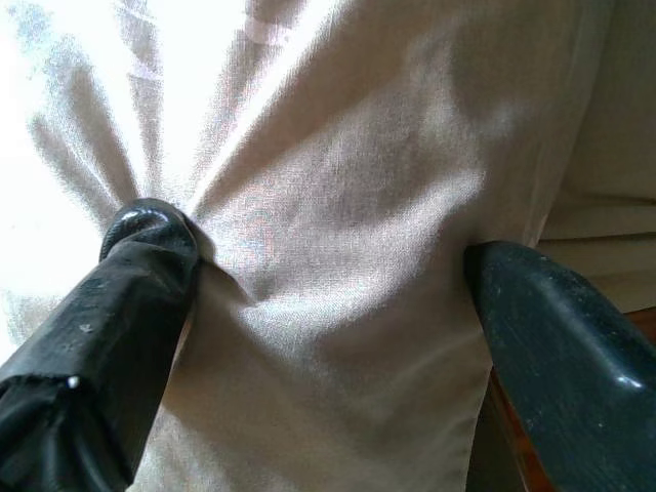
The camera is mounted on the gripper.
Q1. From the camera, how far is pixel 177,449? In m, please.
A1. Roughly 0.095 m from the viewpoint.

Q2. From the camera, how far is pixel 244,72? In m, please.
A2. Roughly 0.078 m from the viewpoint.

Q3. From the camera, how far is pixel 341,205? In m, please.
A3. Roughly 0.086 m from the viewpoint.

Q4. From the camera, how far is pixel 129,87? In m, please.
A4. Roughly 0.088 m from the viewpoint.

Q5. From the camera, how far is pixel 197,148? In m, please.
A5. Roughly 0.084 m from the viewpoint.

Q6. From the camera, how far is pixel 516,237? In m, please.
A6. Roughly 0.101 m from the viewpoint.

